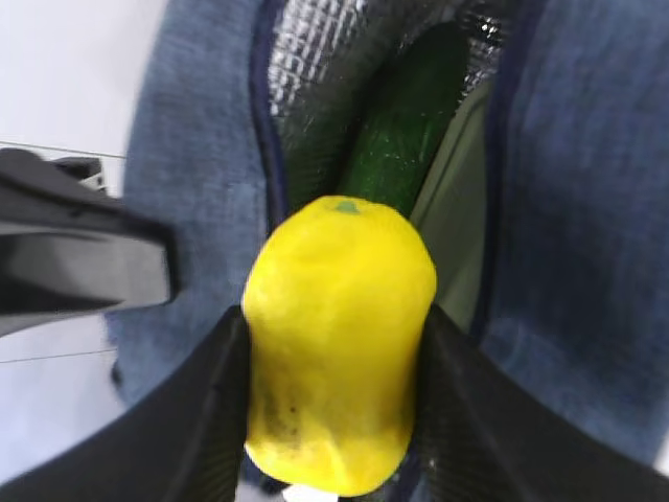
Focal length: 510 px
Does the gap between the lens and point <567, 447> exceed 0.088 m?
Nope
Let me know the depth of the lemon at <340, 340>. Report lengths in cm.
Approximately 9.5 cm
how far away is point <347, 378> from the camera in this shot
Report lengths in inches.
Approximately 3.8 in
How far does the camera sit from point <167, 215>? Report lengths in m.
Approximately 0.159 m
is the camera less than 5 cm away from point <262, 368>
Nope
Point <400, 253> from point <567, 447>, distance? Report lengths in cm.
Approximately 4.5 cm
